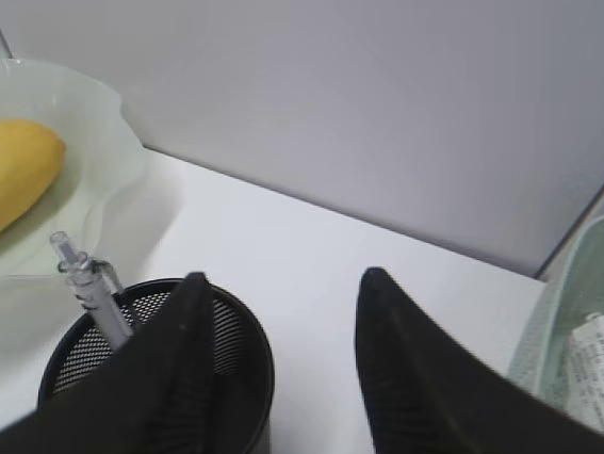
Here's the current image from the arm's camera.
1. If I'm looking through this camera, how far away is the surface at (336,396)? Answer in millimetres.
About 277 millimetres.
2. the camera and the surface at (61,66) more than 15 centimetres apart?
Yes.
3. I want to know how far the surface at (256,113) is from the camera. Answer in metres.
About 0.32 metres.
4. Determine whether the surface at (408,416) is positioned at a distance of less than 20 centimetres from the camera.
Yes.
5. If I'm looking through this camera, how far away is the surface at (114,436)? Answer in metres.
About 0.06 metres.
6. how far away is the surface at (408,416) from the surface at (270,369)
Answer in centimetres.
About 11 centimetres.
